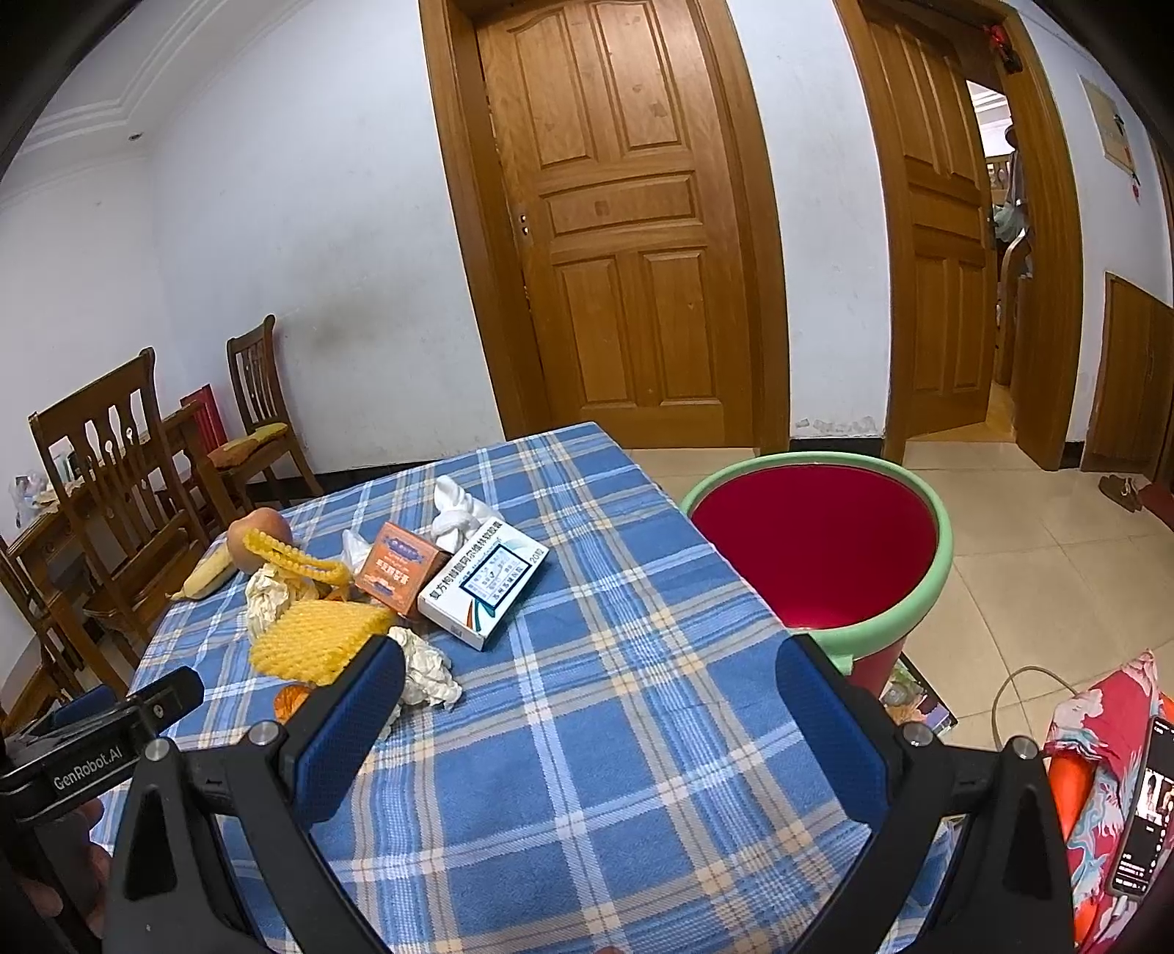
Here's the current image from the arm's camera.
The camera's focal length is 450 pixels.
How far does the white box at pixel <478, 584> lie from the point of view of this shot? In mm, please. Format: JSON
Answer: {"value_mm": 277}
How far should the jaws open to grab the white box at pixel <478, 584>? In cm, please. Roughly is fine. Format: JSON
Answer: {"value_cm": 5}
